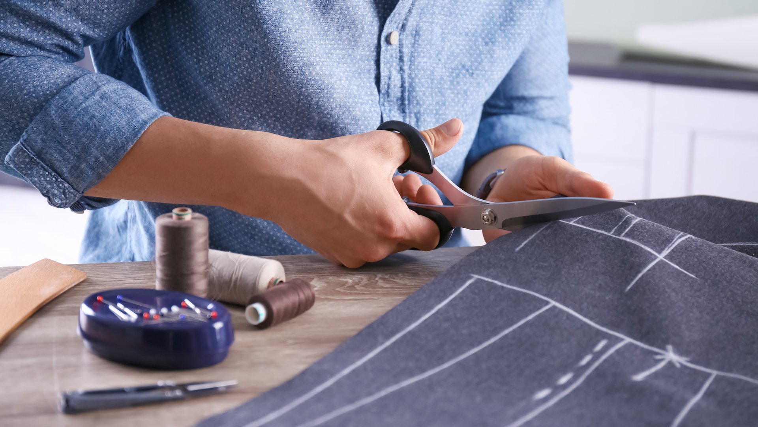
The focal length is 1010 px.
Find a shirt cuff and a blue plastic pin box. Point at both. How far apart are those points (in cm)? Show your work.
Shirt cuff: pixel (520, 136), depth ≈ 111.8 cm
Blue plastic pin box: pixel (155, 328), depth ≈ 68.9 cm
Offset in the image plane ≈ 35.0 cm
Depth offset = 111.8 - 68.9 = 42.9 cm
Straight-line distance = sqrt(offset in the image plane^2 + depth offset^2) = sqrt(35.0^2 + 42.9^2) = 55.4 cm
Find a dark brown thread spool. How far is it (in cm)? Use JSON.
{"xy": [182, 252], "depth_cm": 76.5}
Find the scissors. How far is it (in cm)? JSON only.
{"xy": [479, 206], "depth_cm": 88.7}
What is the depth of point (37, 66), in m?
0.83
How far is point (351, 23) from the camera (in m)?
0.96
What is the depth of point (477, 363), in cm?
69.8
